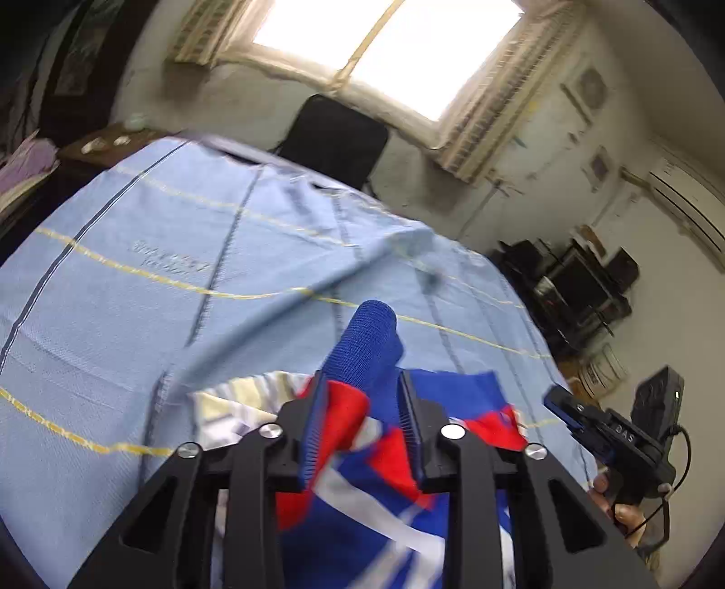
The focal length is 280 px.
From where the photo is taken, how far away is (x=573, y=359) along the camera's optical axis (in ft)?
3.985

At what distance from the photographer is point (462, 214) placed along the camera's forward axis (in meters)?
1.419

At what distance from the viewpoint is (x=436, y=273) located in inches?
20.18

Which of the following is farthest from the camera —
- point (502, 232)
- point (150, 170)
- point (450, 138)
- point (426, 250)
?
point (502, 232)

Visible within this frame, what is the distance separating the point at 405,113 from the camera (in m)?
1.067

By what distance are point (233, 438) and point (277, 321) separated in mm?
125

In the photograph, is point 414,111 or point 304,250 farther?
point 414,111

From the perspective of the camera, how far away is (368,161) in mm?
1161

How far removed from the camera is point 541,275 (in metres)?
1.361

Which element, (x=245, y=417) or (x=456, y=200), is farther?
(x=456, y=200)

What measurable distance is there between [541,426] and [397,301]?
32.1 centimetres

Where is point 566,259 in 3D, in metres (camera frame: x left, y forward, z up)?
(-1.321, 1.451, 0.316)

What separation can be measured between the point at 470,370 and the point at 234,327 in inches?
12.06

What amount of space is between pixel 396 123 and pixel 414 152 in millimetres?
173

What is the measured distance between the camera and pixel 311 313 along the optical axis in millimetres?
273

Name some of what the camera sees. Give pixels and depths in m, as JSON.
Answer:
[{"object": "black chair", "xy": [335, 136], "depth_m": 1.059}, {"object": "light blue cloth", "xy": [136, 272], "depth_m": 0.189}]

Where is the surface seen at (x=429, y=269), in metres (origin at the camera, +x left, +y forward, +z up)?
(-0.122, 0.509, 0.072)

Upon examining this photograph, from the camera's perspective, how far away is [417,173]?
4.127 ft
